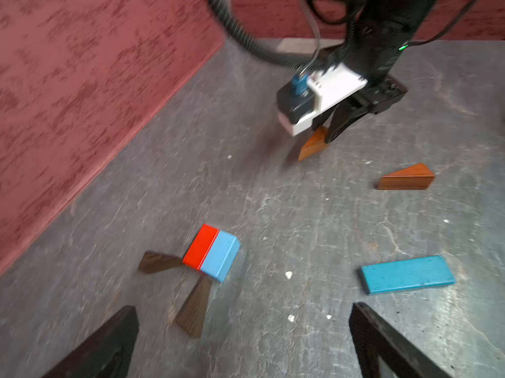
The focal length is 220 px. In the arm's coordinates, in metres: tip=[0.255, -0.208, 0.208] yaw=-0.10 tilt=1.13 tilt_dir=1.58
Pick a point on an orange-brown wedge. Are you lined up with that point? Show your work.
Orange-brown wedge: at (313, 145)
Going straight down, the gripper lands at: (284, 347)
Offset right in the picture ≈ 0.078 m
Offset up in the picture ≈ 0.236 m
Picture right, in the arm's axes = (cos(yaw), sin(yaw)) = (cos(-0.10), sin(-0.10)) = (0.995, -0.100)
Picture up, in the arm's axes = (-sin(yaw), cos(yaw)) = (0.100, 0.995)
Move = offset right * picture right + offset up * picture up = 0.078 * (0.995, -0.100) + 0.236 * (0.100, 0.995) = (0.101, 0.227) m
Goal = tip + move = (0.255, -0.208) + (0.101, 0.227) = (0.356, 0.019) m
Distance to move = sqrt(0.101^2 + 0.227^2) = 0.248 m
Lined up (within 0.02 m)? 0.248 >= 0.02, so no
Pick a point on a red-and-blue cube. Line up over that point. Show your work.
Red-and-blue cube: at (211, 256)
Going straight down, the gripper lands at: (284, 347)
Offset right in the picture ≈ -0.085 m
Offset up in the picture ≈ 0.098 m
Picture right, in the arm's axes = (cos(yaw), sin(yaw)) = (cos(-0.10), sin(-0.10)) = (0.995, -0.100)
Picture up, in the arm's axes = (-sin(yaw), cos(yaw)) = (0.100, 0.995)
Move = offset right * picture right + offset up * picture up = -0.085 * (0.995, -0.100) + 0.098 * (0.100, 0.995) = (-0.075, 0.106) m
Goal = tip + move = (0.255, -0.208) + (-0.075, 0.106) = (0.180, -0.102) m
Distance to move = sqrt((-0.075)^2 + 0.106^2) = 0.130 m
Lined up to begin with (within 0.02 m)? 0.130 >= 0.02, so no
